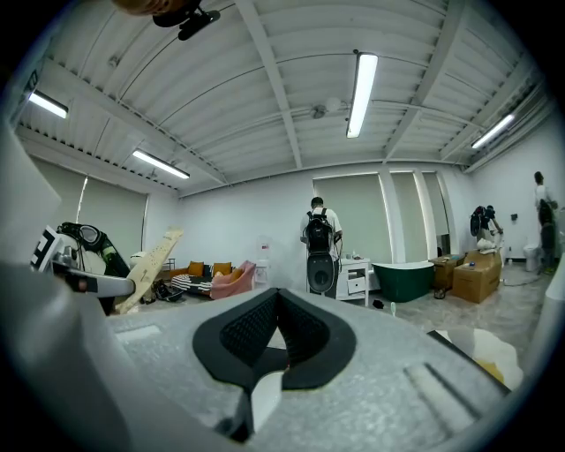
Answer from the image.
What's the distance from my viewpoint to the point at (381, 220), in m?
around 2.454 m
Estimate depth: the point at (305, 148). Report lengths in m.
around 2.385 m
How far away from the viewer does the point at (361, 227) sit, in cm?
around 253.5 cm
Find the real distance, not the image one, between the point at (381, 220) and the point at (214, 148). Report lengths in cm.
around 365.9 cm
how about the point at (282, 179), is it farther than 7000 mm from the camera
nope
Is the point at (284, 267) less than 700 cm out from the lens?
yep
